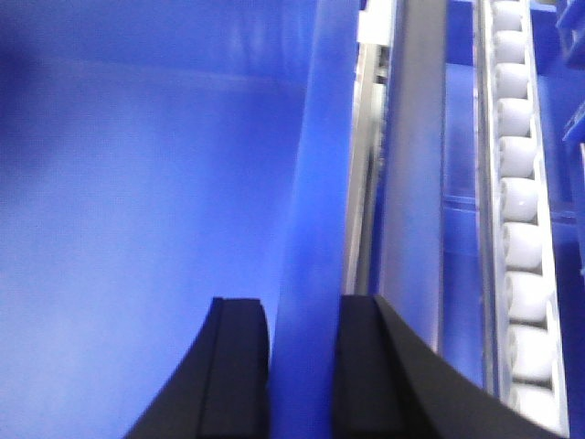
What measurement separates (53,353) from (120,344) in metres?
0.038

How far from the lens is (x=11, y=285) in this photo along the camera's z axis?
0.283m

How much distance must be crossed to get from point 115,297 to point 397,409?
23.1 cm

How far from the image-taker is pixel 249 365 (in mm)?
85

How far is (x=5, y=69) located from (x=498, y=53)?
393mm

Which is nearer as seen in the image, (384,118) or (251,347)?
(251,347)

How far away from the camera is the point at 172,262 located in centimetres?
28.0

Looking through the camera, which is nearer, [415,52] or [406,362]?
[406,362]

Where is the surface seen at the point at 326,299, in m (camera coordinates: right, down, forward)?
(0.008, 0.024, 0.112)

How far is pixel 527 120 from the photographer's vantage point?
36.1 cm

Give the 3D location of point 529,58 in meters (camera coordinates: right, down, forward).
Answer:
(0.203, -0.125, 0.389)

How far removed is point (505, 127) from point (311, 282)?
0.997 feet

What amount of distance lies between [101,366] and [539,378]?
25.7cm

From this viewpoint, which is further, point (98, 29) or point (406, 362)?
point (98, 29)

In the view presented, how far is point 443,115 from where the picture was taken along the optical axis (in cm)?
31.7

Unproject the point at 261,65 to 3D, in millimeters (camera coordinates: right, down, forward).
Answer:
(-22, -100, 328)

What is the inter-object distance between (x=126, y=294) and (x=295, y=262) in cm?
18.1

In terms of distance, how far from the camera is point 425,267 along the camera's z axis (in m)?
0.265

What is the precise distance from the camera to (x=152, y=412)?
0.071m

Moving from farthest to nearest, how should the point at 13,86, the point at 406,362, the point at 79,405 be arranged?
the point at 13,86
the point at 79,405
the point at 406,362

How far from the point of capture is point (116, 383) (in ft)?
0.831

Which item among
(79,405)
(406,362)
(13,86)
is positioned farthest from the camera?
(13,86)

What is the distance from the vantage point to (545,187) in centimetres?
33.4
